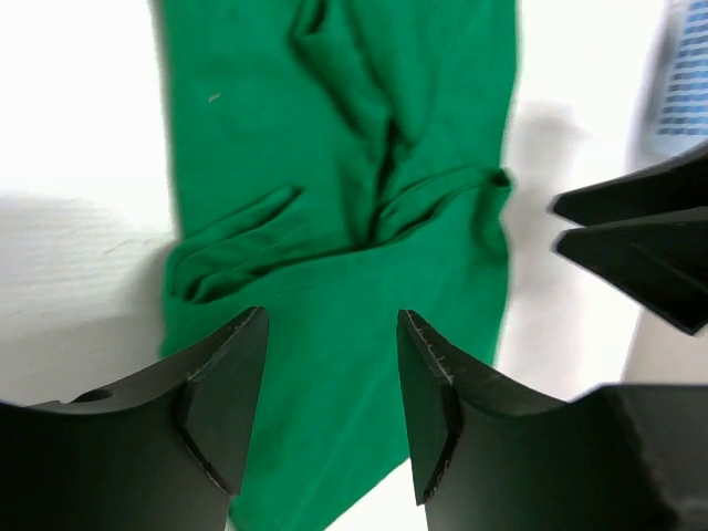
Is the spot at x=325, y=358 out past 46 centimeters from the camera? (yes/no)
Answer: No
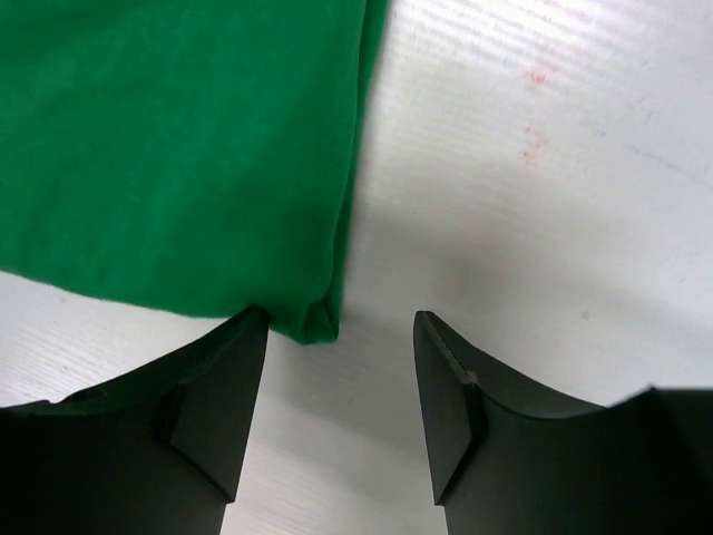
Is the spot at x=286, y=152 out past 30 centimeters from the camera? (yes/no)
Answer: No
